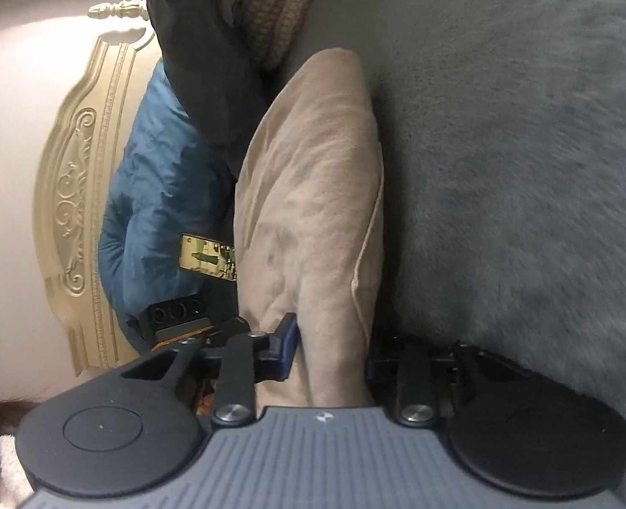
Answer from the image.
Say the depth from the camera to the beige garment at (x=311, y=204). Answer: The beige garment at (x=311, y=204) lies at roughly 10.8 cm from the camera.
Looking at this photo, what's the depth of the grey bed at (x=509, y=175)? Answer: The camera is separated from the grey bed at (x=509, y=175) by 7.8 cm.
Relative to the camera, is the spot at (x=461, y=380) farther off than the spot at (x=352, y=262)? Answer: no
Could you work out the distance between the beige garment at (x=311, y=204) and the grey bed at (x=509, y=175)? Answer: The estimated distance from the grey bed at (x=509, y=175) to the beige garment at (x=311, y=204) is 6.6 cm.
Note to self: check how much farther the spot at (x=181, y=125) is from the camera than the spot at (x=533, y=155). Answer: Taking the spot at (x=533, y=155) as the reference, the spot at (x=181, y=125) is farther away by 49.9 cm.
